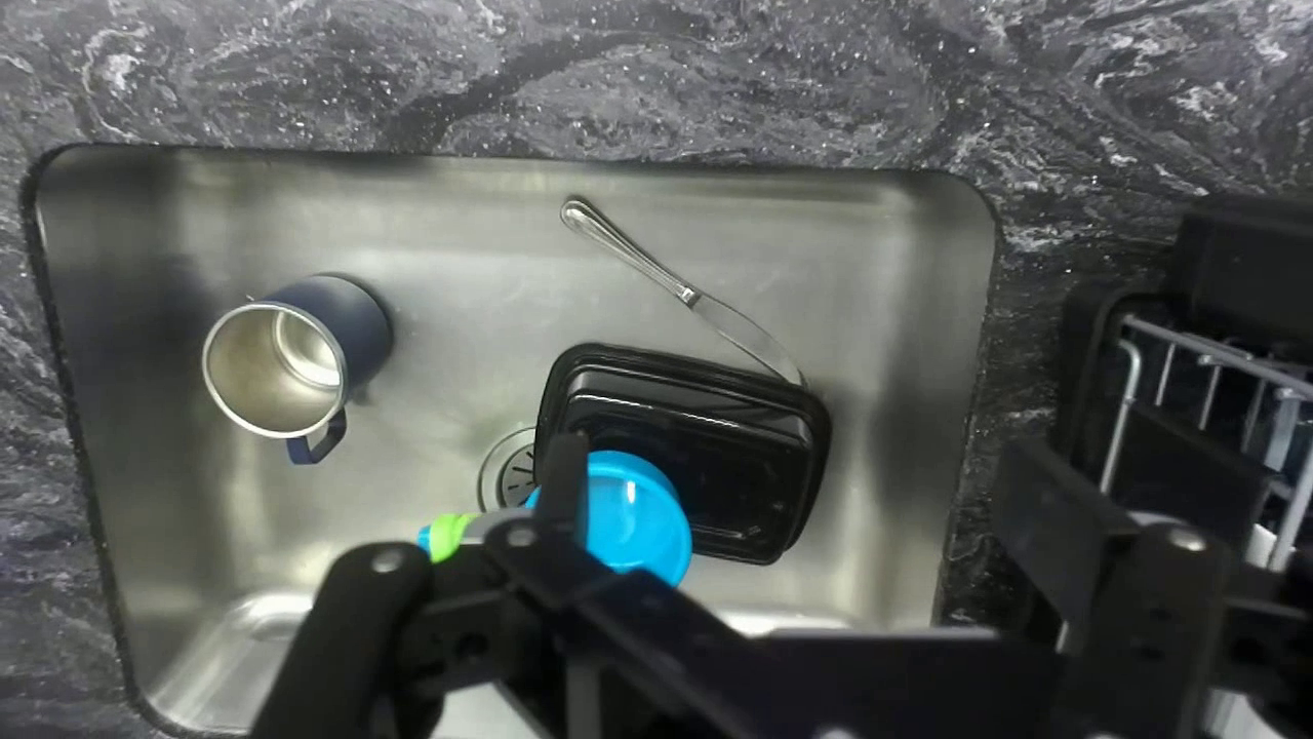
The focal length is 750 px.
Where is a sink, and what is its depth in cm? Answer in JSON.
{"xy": [462, 263], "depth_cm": 54.3}
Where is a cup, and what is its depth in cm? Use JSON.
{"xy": [360, 325], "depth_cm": 50.9}
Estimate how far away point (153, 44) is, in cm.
37.4
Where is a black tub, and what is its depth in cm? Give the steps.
Location: (707, 462)
Edges: (540, 411), (817, 488)
Size in pixels = √((817 - 540)² + (488 - 411)²) = 288 px
Real size ≈ 21.3 cm
Distance = focal length × real size / size in pixels = 750 × 21.3 / 288 = 55.5 cm
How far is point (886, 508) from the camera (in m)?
0.572
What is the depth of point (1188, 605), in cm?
9.3
